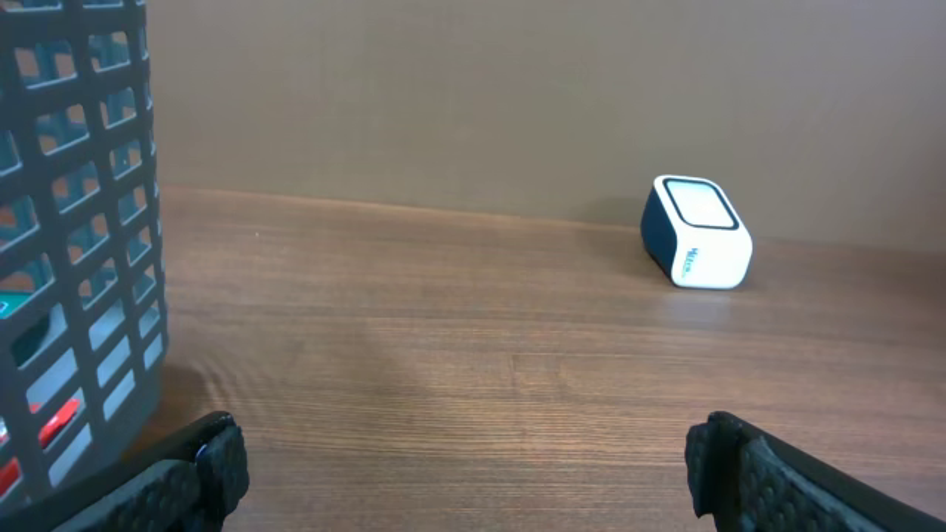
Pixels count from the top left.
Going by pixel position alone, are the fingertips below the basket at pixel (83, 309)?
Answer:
Yes.
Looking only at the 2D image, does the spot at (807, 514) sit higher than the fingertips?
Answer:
No.
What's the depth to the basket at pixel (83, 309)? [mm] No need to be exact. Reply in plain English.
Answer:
206 millimetres from the camera.
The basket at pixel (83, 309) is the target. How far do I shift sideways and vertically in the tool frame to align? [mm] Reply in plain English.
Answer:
Move 169 millimetres left and 35 millimetres down.
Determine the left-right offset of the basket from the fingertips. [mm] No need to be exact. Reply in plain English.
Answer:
For the basket: 169 millimetres left.
